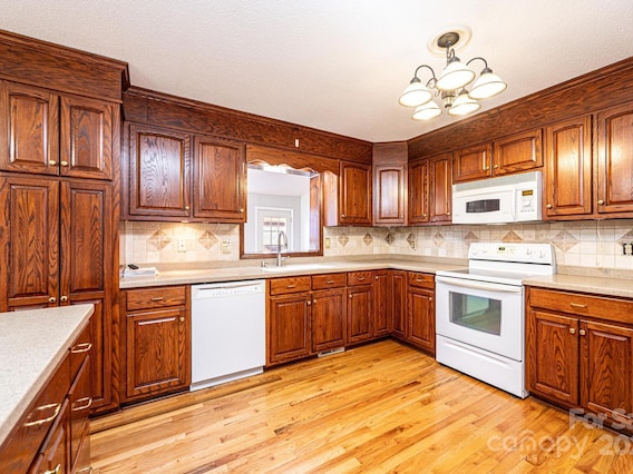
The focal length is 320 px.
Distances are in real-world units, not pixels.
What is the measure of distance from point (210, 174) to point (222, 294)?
1.07m

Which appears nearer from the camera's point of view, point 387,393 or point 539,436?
point 539,436

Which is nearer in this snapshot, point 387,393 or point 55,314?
point 55,314

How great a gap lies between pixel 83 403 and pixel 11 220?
1226 millimetres

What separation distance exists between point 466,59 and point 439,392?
239cm

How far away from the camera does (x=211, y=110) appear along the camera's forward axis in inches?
110

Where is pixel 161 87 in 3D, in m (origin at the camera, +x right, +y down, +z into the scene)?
(-1.19, -1.15, 2.48)

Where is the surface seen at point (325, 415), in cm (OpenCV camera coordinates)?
(7, 121, 214)

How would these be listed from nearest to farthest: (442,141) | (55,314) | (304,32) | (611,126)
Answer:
1. (55,314)
2. (304,32)
3. (611,126)
4. (442,141)

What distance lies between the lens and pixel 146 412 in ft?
7.32

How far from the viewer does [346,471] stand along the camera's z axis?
1644mm

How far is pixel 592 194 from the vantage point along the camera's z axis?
7.20 feet

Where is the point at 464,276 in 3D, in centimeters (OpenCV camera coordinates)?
(127, 34, 267)

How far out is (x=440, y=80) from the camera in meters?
1.55

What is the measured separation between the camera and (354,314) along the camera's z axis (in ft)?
10.8

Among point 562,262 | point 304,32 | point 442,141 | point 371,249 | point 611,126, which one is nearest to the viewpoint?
point 304,32

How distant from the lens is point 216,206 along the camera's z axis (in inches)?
113

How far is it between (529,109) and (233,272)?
284 centimetres

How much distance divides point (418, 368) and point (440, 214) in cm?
157

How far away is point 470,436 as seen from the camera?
189 cm

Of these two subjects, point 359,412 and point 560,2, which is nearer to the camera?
point 560,2

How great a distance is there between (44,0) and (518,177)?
3.27m

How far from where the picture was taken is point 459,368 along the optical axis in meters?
2.73
